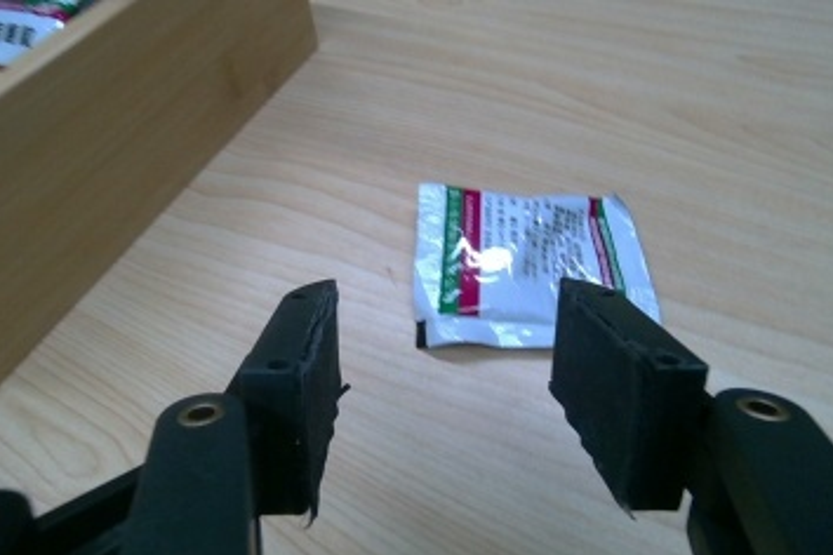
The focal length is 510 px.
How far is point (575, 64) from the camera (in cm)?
26.1
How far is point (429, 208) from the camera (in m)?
0.20
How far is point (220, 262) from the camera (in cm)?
20.4
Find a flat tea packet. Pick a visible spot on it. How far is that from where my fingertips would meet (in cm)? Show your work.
Where the fingertips would meet: pixel (444, 311), depth ≈ 11.2 cm
Flat tea packet: pixel (528, 264), depth ≈ 17.9 cm
Forward = object depth − fingertip depth = 17.9 − 11.2 = 6.7 cm
Right of the fingertips ≈ 3.5 cm
Down from the fingertips ≈ -1.3 cm
Straight-line distance = √(forward² + right² + down²) = √(6.7² + 3.5² + (-1.3)²) = 7.7 cm
